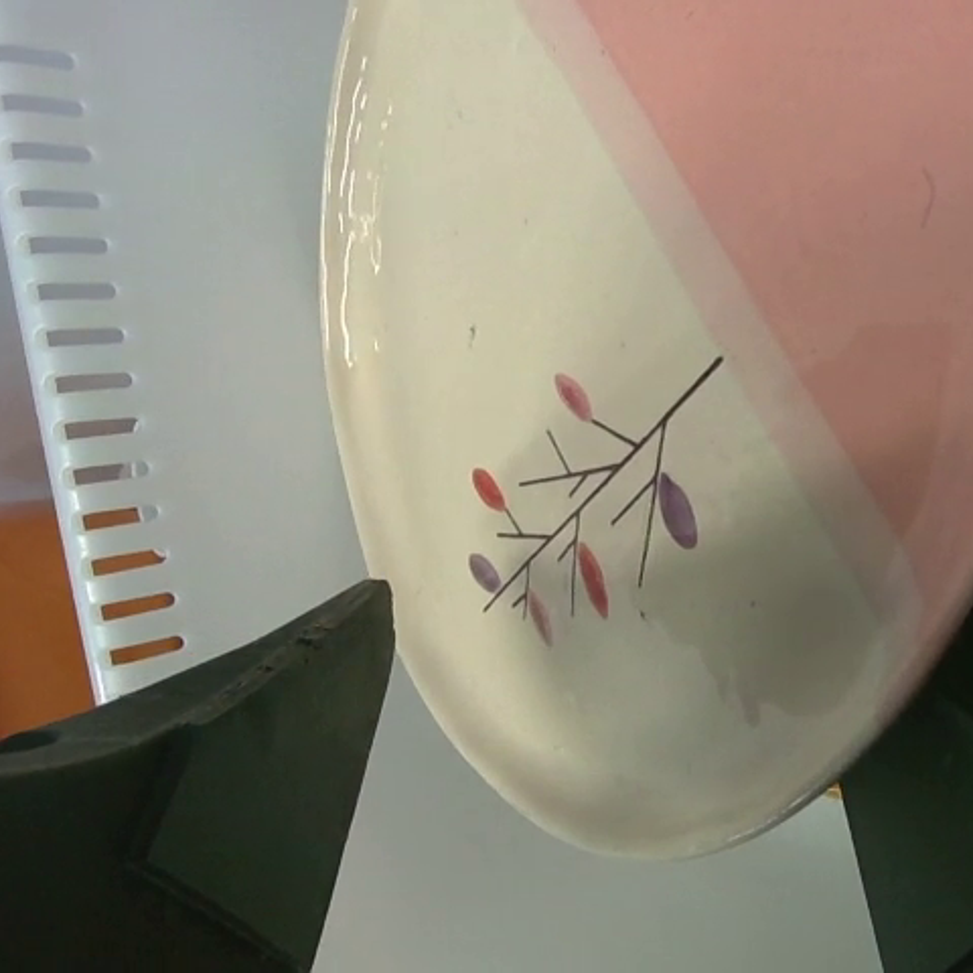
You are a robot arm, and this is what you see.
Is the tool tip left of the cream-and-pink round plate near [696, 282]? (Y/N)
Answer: Y
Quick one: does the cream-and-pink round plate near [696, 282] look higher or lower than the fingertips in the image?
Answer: In the image, the cream-and-pink round plate near [696, 282] appears higher than the fingertips.
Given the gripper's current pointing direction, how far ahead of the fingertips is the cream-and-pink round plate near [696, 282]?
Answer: Around 0.023 metres forward.
